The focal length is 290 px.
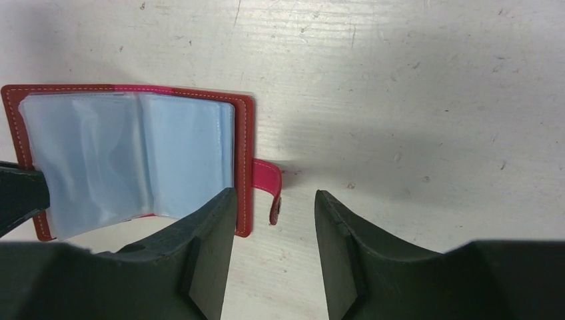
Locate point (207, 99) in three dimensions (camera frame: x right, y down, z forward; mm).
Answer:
(-48, -39, 189)

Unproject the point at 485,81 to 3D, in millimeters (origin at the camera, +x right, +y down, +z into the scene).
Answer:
(104, -39, 144)

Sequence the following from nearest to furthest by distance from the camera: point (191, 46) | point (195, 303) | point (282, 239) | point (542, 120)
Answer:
point (195, 303) < point (542, 120) < point (191, 46) < point (282, 239)

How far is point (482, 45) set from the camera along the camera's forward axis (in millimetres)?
140

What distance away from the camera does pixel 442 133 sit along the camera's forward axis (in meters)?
0.158

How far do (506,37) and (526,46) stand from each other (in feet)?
0.033

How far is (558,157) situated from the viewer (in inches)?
5.76

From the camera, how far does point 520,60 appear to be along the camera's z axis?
0.137 meters

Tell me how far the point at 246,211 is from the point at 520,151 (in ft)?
0.547

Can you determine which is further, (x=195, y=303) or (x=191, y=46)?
(x=191, y=46)

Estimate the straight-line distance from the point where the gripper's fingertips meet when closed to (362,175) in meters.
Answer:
0.062

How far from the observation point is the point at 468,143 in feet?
0.511

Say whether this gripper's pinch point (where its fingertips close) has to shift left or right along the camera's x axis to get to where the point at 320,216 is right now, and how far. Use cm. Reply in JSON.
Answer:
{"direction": "right", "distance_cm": 2.1}

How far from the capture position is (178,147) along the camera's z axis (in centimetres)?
19.8

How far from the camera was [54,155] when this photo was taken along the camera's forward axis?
0.584 ft

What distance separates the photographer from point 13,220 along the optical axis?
0.172m

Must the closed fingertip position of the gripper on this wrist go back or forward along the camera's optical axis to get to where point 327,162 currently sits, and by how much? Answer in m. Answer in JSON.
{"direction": "forward", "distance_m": 0.033}

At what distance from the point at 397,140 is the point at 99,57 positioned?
20.9 centimetres

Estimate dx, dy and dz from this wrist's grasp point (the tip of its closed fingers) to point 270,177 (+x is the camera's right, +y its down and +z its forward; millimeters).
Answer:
(-3, -6, 46)

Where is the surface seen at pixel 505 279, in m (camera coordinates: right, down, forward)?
(0.024, 0.013, 0.031)

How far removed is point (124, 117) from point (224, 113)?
7.1 centimetres

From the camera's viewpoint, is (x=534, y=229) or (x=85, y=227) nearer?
(x=534, y=229)

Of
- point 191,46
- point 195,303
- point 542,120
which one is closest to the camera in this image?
point 195,303

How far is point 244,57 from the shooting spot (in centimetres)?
17.5

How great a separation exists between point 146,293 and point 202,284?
0.110ft

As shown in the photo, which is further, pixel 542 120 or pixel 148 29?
pixel 148 29

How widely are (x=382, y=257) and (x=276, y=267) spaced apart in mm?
177
